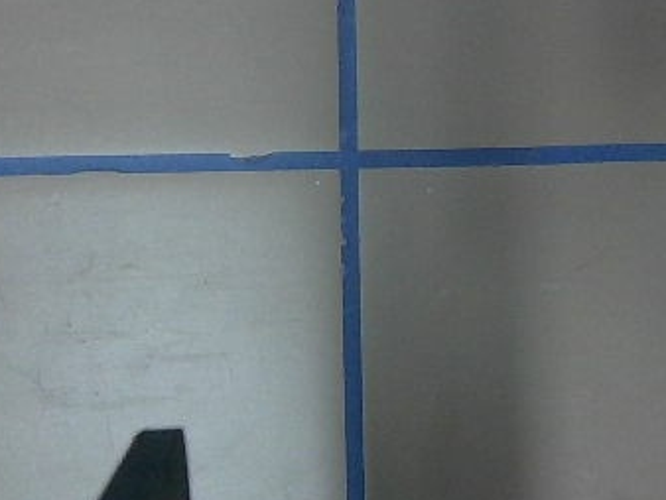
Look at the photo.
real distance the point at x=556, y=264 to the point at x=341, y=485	16.9 cm
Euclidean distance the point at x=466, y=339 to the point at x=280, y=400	10.6 cm
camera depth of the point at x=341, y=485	50.9 cm
